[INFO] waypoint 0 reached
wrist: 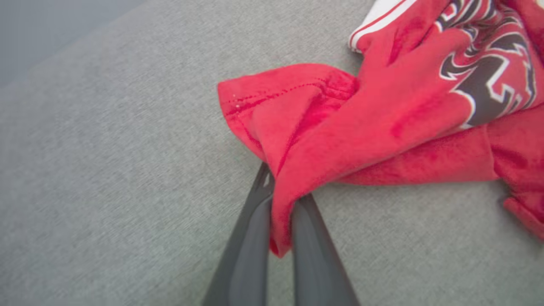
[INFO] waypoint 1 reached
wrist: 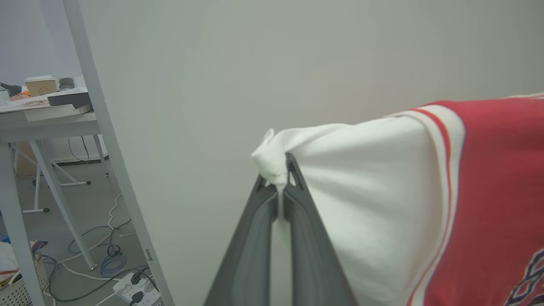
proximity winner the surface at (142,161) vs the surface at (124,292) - The surface at (142,161)
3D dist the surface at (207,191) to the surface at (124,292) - 79.0 centimetres
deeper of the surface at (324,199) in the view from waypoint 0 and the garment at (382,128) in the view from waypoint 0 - The surface at (324,199) in the view from waypoint 0
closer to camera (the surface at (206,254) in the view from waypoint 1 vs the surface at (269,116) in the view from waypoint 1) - The surface at (269,116) in the view from waypoint 1
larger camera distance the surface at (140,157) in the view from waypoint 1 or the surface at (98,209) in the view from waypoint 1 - The surface at (98,209) in the view from waypoint 1
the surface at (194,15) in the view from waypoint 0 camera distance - 20.4 centimetres
